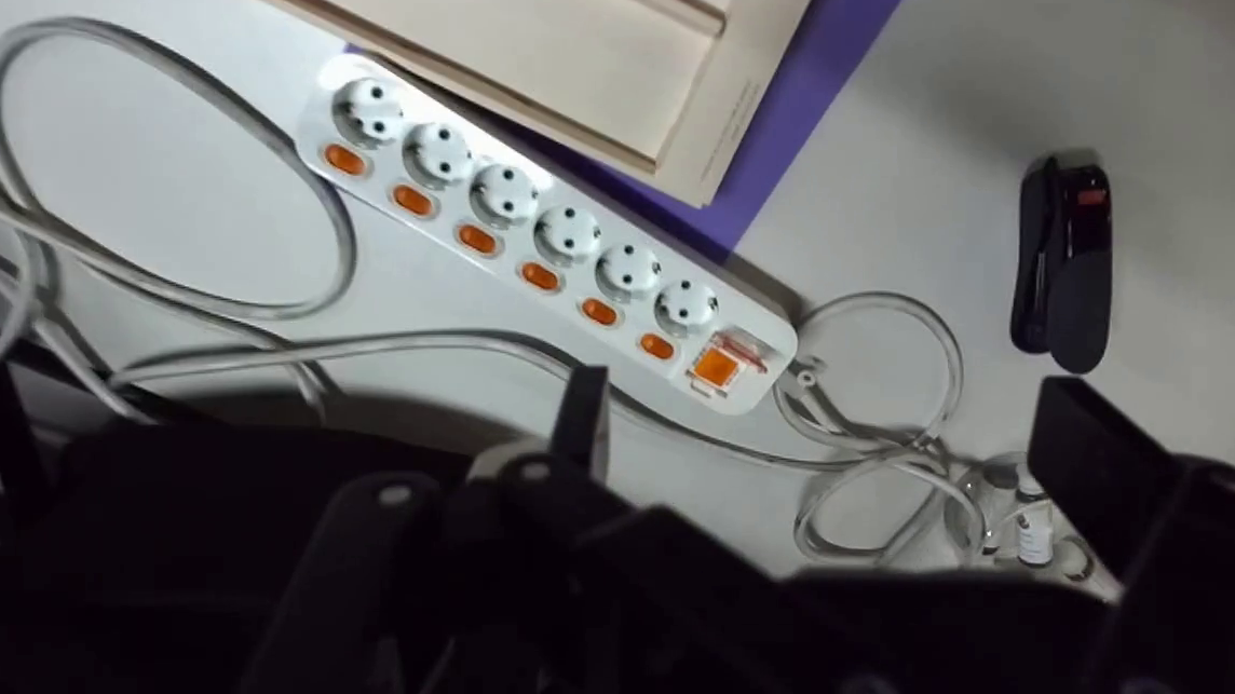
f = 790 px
Set the gripper width for the black stapler: how wide is it (cm)?
About 5.6cm.
Let me know the length of the black stapler. (in cm)
It measures roughly 11.9cm.
Depth estimate for the black stapler, please. (in cm)
I'd say 47.2cm.
